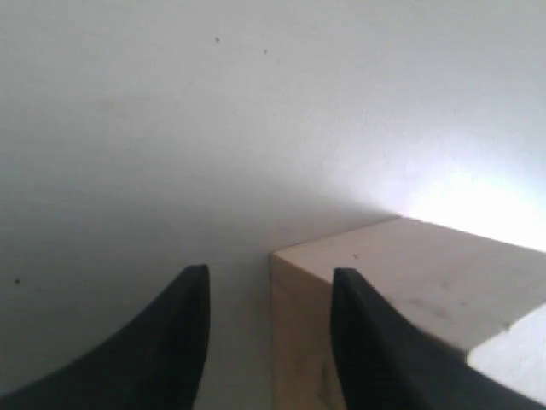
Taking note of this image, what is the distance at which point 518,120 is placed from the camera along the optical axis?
0.813 feet

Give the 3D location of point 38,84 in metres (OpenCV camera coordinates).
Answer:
(-0.059, -0.026, 0.108)

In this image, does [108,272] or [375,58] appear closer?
[108,272]

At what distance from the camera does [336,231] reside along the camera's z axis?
0.178 meters

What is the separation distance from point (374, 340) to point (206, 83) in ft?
0.299

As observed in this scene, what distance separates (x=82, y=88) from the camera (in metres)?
0.114

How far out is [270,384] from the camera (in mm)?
169

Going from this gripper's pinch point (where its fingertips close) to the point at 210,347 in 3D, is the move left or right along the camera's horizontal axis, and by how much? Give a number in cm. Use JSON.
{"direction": "left", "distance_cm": 2.3}

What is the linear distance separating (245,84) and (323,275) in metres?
0.067

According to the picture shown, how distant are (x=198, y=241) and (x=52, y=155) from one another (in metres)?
0.052

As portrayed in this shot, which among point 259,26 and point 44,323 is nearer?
point 44,323

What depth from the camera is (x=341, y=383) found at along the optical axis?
10.8cm

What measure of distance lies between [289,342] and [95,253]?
0.072 m

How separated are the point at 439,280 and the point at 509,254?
3.6cm

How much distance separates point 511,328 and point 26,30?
0.136 metres

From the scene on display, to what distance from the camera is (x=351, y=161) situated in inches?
6.92

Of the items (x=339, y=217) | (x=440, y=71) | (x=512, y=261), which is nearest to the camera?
(x=512, y=261)

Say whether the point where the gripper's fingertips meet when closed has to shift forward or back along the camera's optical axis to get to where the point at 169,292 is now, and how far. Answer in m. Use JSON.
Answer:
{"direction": "back", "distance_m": 0.022}

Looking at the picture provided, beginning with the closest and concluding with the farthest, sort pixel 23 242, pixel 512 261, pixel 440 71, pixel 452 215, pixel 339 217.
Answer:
pixel 23 242, pixel 512 261, pixel 339 217, pixel 440 71, pixel 452 215

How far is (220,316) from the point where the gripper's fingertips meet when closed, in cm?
4.0

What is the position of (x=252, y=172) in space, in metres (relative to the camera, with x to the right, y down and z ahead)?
(-0.007, -0.005, 0.149)

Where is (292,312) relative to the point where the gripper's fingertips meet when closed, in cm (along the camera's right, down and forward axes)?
(0.5, 1.1, 2.4)

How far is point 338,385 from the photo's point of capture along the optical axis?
119mm

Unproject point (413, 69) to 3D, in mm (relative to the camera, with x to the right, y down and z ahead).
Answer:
(63, -52, 189)

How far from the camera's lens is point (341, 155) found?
17.2 cm

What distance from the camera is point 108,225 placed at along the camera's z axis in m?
0.124

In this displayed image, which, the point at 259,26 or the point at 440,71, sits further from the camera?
the point at 440,71
